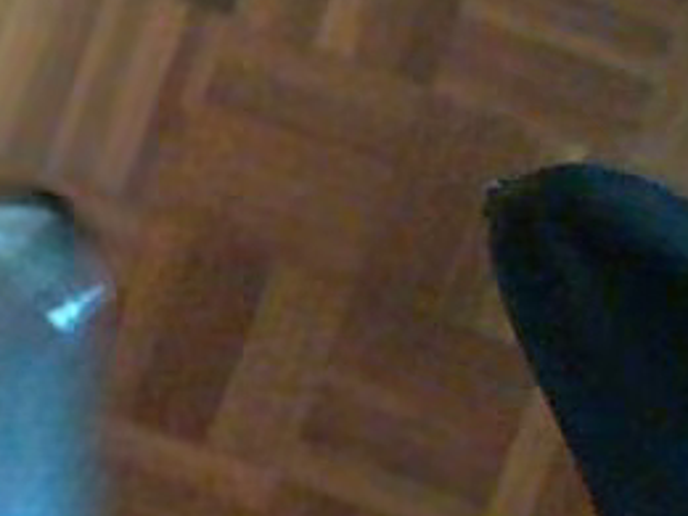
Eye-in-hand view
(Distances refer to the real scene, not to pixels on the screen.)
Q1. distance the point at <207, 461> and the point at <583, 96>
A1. About 32.4 cm

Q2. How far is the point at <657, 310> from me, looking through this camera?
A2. About 8.2 cm

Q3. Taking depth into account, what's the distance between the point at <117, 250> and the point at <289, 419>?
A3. About 15.2 cm

